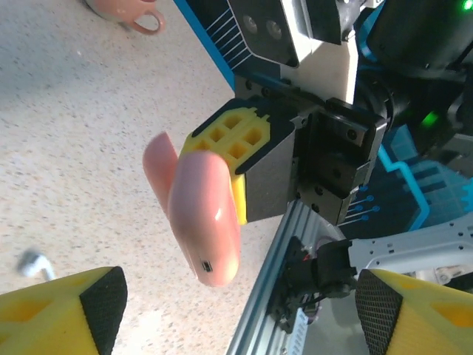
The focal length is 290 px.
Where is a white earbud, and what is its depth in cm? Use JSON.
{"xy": [33, 262], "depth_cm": 26.5}
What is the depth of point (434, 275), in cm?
122.5
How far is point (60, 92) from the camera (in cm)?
35.9
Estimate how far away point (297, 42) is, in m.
0.14
